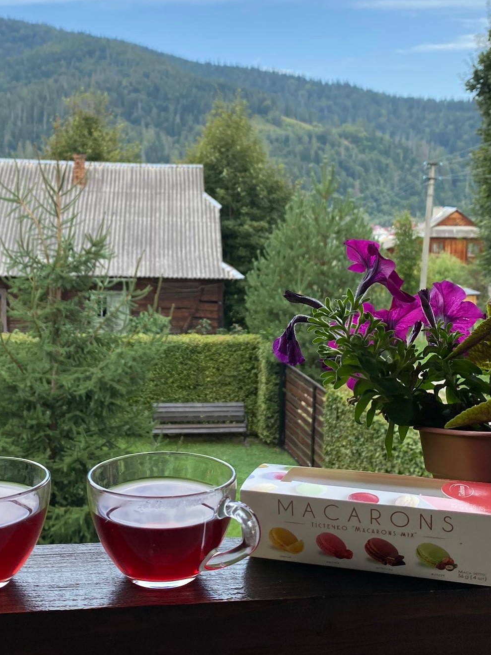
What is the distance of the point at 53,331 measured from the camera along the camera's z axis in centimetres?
336

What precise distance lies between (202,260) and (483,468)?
10.4m

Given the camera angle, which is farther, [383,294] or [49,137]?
[49,137]

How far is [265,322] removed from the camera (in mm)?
7616

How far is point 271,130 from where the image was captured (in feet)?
162

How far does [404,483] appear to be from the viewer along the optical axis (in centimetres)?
61

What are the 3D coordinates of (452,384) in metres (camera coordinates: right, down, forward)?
(0.21, 0.06, 0.75)

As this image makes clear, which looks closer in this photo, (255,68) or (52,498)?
(52,498)

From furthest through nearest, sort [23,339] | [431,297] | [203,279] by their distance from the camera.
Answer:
[203,279] > [23,339] > [431,297]

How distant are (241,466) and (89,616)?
6.34 m

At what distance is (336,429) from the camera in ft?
18.0

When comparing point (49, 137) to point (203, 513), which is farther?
point (49, 137)

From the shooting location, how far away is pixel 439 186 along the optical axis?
29665mm

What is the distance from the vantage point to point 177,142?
146ft

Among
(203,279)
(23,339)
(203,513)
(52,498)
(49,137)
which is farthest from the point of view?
(49,137)

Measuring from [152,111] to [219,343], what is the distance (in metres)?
45.0

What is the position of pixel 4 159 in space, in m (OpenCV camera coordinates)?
(-4.12, -2.88, 12.24)

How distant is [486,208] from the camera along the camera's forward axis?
1176cm

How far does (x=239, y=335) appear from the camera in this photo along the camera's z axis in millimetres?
8072

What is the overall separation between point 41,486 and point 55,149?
19.9 meters

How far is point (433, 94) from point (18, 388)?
172 ft

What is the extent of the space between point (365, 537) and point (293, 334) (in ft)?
0.87

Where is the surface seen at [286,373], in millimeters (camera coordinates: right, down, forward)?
(396, 447, 7251)
